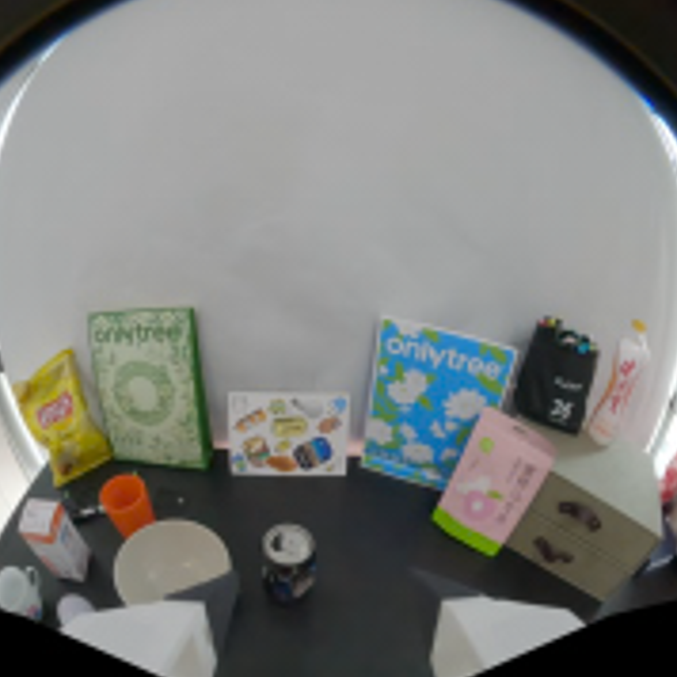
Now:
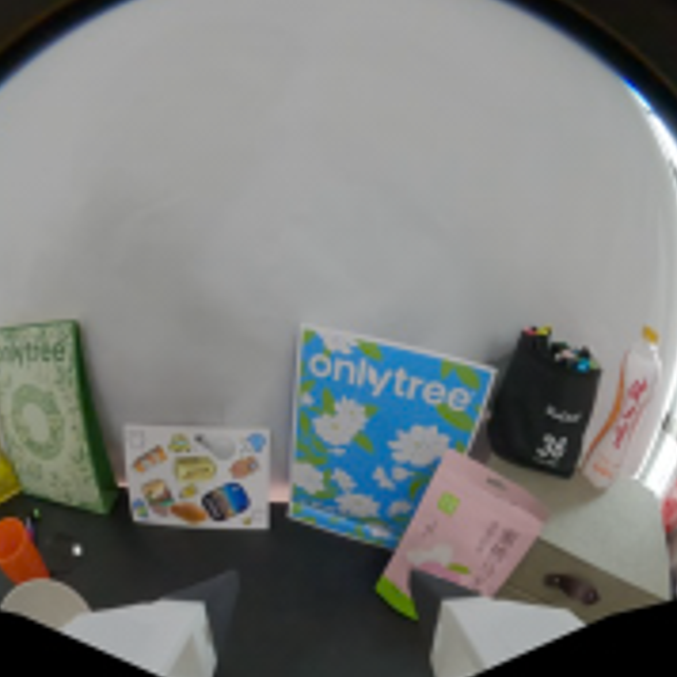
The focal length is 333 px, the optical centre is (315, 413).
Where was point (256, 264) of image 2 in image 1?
[347, 270]
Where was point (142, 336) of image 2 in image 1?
[253, 321]
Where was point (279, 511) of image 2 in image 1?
[353, 462]
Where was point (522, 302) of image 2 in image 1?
[539, 298]
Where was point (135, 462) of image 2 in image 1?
[237, 423]
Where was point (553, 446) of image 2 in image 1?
[561, 408]
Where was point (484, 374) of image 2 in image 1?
[510, 353]
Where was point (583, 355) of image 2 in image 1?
[583, 340]
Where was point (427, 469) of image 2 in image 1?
[470, 422]
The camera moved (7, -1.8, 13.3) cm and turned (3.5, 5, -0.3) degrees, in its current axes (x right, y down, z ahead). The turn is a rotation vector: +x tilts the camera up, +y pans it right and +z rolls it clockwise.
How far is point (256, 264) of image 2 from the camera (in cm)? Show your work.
Match in image 1: (347, 270)
Lens distortion: too large to triangulate
Estimated depth ≈ 32.2 cm
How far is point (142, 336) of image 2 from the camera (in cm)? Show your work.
Match in image 1: (253, 321)
Lens distortion: too large to triangulate
Estimated depth ≈ 34.8 cm
